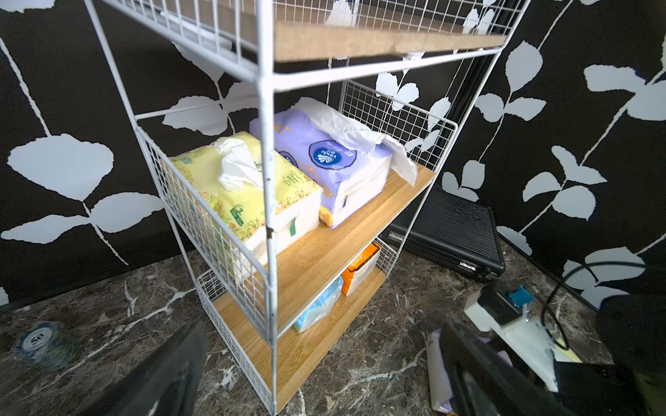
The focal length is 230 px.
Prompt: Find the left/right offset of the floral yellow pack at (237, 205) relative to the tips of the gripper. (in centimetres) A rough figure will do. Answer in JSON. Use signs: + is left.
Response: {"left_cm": 7}

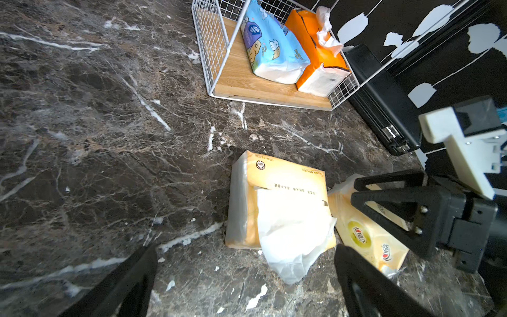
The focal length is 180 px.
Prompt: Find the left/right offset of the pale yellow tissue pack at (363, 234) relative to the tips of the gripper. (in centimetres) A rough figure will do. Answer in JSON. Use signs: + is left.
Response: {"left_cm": -16}

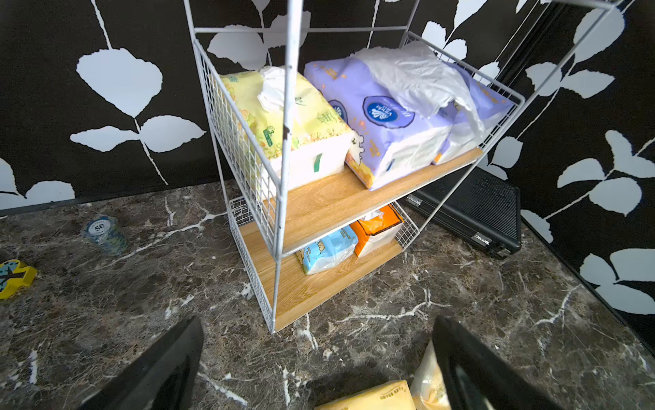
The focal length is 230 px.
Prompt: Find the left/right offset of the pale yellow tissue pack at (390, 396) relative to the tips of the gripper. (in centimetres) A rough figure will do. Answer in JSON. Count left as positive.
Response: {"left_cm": -9}

